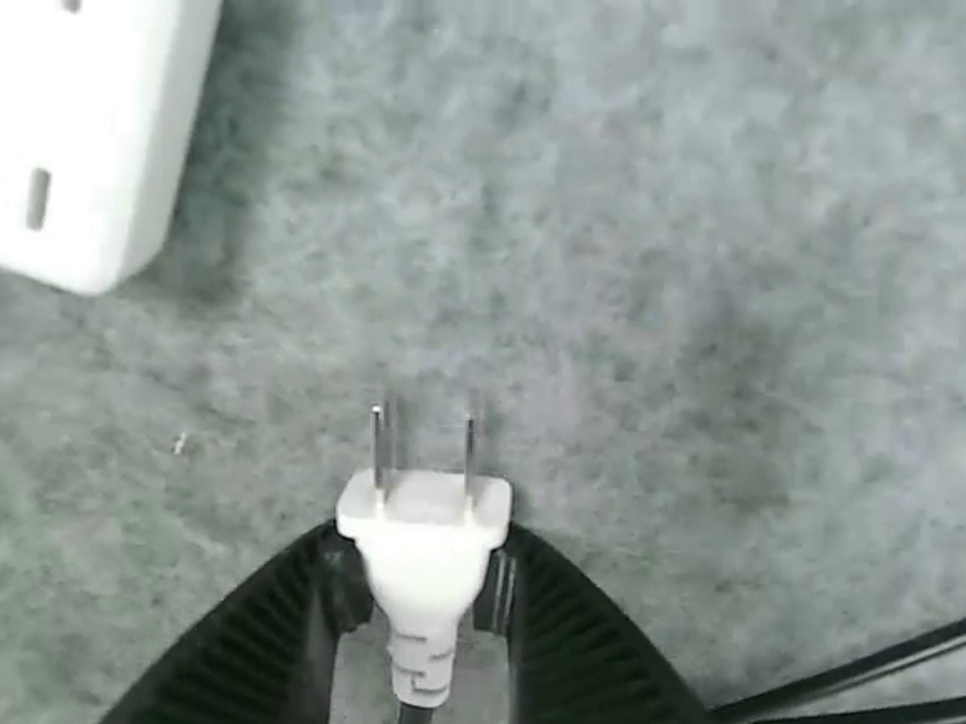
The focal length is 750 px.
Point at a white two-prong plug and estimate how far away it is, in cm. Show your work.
Pixel: (424, 526)
Edges: (337, 521), (484, 574)
Size in pixels = sqrt((484 - 337)^2 + (574 - 521)^2) = 156 px
Actual size: about 2.4 cm
Distance from the camera = focal length * actual size / size in pixels = 750 * 2.4 / 156 = 11.5 cm
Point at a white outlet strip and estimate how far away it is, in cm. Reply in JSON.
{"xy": [49, 109], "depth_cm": 8.1}
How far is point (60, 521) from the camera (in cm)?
12.3
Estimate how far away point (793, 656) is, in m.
0.14
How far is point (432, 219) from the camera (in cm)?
10.3
